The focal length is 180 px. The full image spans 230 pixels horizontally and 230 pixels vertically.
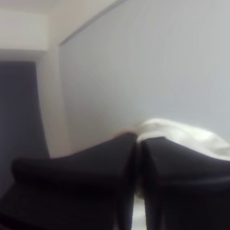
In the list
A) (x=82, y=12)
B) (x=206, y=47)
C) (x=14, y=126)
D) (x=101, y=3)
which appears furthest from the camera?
(x=14, y=126)

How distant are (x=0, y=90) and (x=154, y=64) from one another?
1.522 metres

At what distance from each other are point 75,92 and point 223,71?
93.4cm

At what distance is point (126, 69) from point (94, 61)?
0.265m

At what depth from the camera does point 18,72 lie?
163.4 centimetres

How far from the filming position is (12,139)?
1.553 metres

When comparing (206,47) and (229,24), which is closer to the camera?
(229,24)

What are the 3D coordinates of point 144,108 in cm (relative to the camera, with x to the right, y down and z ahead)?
(13.3, -3.2, 81.8)

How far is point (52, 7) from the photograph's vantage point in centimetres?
138.3

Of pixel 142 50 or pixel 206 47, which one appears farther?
pixel 142 50

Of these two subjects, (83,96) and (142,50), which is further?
(83,96)

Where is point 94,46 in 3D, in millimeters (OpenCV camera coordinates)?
(-127, -398, 1006)

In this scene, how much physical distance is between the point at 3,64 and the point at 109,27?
1272mm

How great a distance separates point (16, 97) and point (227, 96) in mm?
1753

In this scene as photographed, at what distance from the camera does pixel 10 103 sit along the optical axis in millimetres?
1573

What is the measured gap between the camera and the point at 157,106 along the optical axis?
767 millimetres

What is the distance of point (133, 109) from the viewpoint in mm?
862

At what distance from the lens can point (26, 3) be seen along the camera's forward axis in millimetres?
1224

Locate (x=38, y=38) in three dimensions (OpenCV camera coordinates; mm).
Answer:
(-728, -670, 1448)

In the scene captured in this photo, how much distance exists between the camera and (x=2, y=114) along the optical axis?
59.57 inches

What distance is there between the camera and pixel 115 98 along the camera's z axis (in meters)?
0.944

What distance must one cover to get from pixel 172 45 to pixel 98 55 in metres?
0.467

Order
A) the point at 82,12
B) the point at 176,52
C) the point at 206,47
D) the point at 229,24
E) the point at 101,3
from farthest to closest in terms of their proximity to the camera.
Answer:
the point at 82,12 > the point at 101,3 > the point at 176,52 > the point at 206,47 > the point at 229,24
